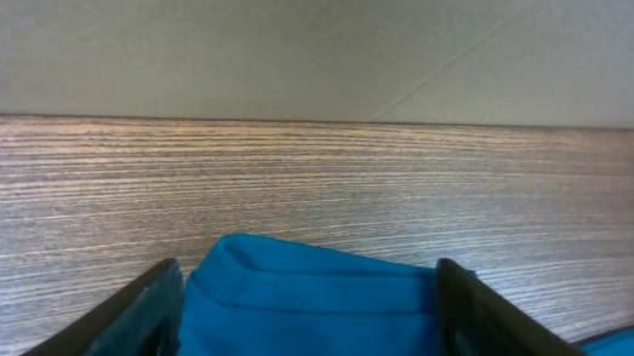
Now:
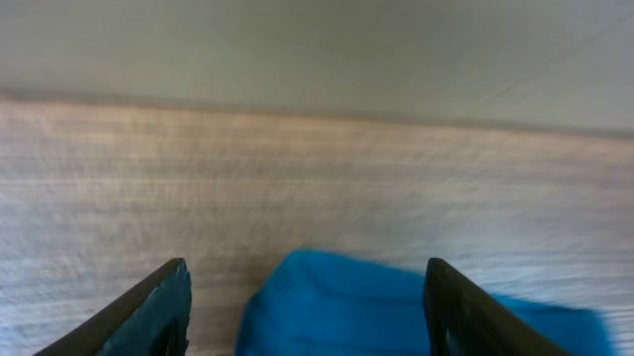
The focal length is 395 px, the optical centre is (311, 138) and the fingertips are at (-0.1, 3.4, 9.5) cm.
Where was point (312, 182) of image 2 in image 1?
[245, 177]
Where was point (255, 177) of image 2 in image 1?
[196, 175]
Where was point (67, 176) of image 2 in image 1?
[31, 180]
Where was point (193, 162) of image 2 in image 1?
[142, 165]
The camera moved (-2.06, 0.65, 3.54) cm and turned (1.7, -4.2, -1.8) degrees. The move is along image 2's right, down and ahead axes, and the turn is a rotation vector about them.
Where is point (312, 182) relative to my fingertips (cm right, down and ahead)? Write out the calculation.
Match in image 1: (245, 177)
Lens distortion: small
Corrected for the turn = (245, 177) rotated by (-1.7, 4.2, 1.8) degrees = (273, 187)
Parallax in x = 273 − 312 = -39 px
Pixels from centre = 273 − 311 = -38 px
Depth = (focal length × move right − pixels from centre × move ahead) ÷ parallax = (395 × (-2.06) − (-38) × 3.54) ÷ (-39) = (-813.7 − (-134.52)) ÷ (-39) = -679.18 ÷ (-39) = 17.4 cm
Right of the camera = (x − centre x) × depth ÷ focal length = (312 − 311) × 17.4 ÷ 395 = 0.0 cm
Down from the camera = (y − centre y) × depth ÷ focal length = (182 − 138) × 17.4 ÷ 395 = 1.9 cm
Offset = (right, down, depth) − fingertips = (0.0, 1.9, 17.4) − (-0.1, 3.4, 9.5) = (0.1, -1.5, 7.9) cm
Between the fingers? no
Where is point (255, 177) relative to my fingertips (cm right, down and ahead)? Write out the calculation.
Match in image 1: (196, 175)
Lens distortion: small
Corrected for the turn = (196, 175) rotated by (-1.7, 4.2, 1.8) degrees = (225, 183)
Parallax in x = 225 − 255 = -30 px
Pixels from centre = 225 − 311 = -86 px
Depth = (focal length × move right − pixels from centre × move ahead) ÷ parallax = (395 × (-2.06) − (-86) × 3.54) ÷ (-30) = (-813.7 − (-304.44)) ÷ (-30) = -509.26 ÷ (-30) = 17.0 cm
Right of the camera = (x − centre x) × depth ÷ focal length = (255 − 311) × 17.0 ÷ 395 = -2.4 cm
Down from the camera = (y − centre y) × depth ÷ focal length = (177 − 138) × 17.0 ÷ 395 = 1.7 cm
Offset = (right, down, depth) − fingertips = (-2.4, 1.7, 17.0) − (-0.1, 3.4, 9.5) = (-2.3, -1.7, 7.5) cm
Between the fingers? no
